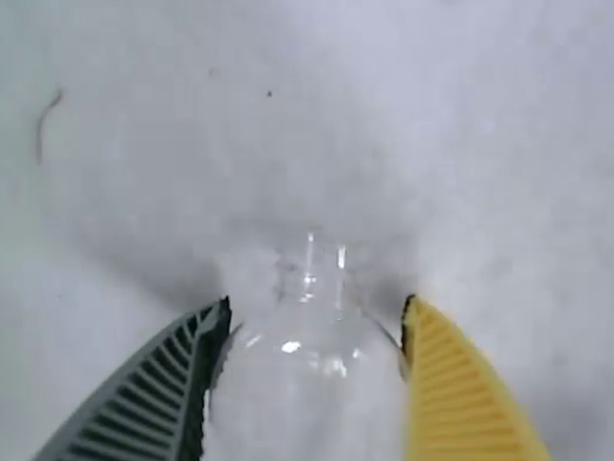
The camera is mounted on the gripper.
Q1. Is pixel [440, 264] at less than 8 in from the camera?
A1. Yes

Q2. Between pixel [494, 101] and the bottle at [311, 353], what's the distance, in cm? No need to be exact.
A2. 7 cm

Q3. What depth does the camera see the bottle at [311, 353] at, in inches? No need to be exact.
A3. 5 in

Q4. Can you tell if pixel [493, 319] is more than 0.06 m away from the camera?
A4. Yes

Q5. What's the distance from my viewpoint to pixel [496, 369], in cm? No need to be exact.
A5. 13 cm

